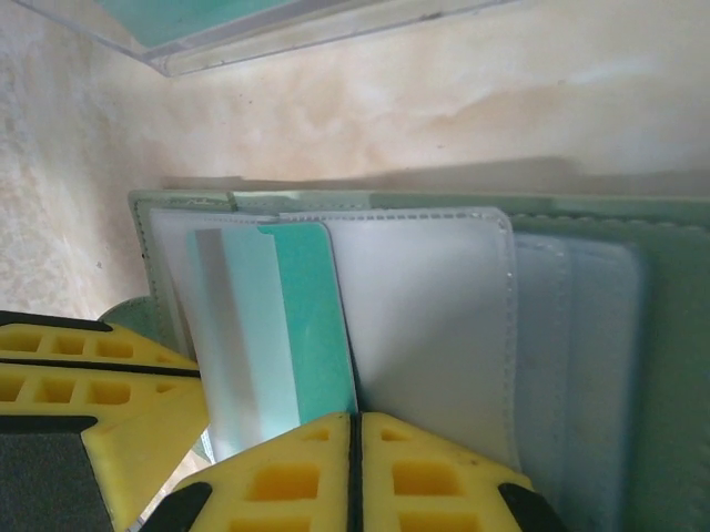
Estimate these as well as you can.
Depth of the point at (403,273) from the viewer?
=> 3.0 in
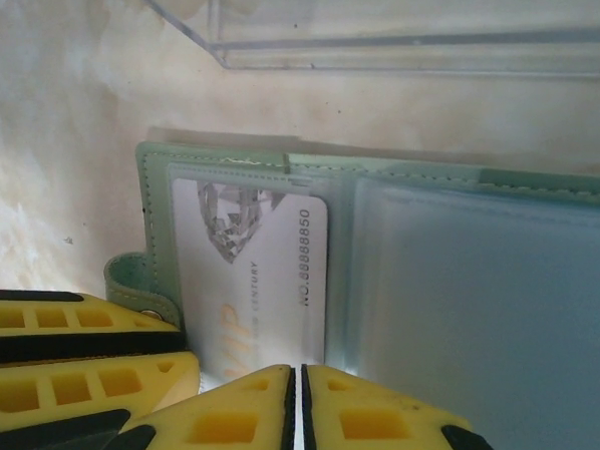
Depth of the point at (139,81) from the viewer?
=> 5.0 in
